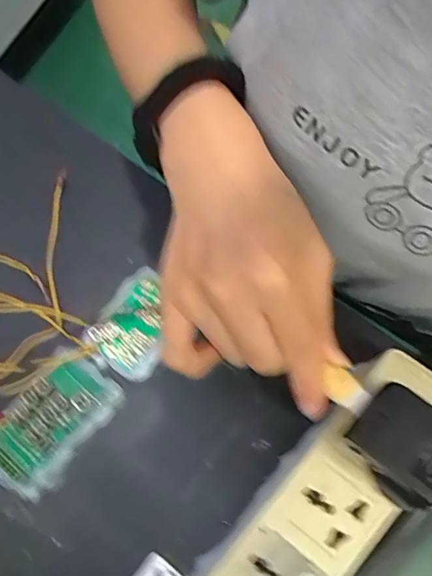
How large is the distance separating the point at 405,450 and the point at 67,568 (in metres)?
0.206

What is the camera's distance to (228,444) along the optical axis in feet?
0.982

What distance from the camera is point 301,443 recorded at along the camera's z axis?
0.293m

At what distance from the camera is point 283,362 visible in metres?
0.226

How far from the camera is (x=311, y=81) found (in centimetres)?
22.8

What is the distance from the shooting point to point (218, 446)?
29.9 cm

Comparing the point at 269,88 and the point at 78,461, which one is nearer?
the point at 269,88

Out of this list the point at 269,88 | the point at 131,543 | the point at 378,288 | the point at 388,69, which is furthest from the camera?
the point at 378,288

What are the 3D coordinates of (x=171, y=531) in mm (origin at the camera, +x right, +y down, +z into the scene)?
(-26, 145, 282)

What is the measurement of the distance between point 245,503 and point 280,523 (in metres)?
0.035

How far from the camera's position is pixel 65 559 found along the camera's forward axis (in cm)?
28.0

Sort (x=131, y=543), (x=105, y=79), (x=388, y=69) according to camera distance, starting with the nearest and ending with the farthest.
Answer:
(x=388, y=69), (x=131, y=543), (x=105, y=79)

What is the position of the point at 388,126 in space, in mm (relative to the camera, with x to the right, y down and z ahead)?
(70, -64, 224)

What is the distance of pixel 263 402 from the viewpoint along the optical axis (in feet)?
1.000

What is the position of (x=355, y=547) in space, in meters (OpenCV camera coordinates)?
(0.072, 0.133, 0.250)

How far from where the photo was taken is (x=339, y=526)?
25.5 centimetres

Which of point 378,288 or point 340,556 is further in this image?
point 378,288

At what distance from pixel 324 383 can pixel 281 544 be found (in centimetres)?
9.3

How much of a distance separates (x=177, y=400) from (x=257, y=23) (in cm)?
20.3

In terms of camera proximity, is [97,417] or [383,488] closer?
[383,488]

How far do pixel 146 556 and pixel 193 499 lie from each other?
0.141 ft

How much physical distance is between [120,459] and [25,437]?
0.200 ft

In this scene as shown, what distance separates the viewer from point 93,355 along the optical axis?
31.8cm
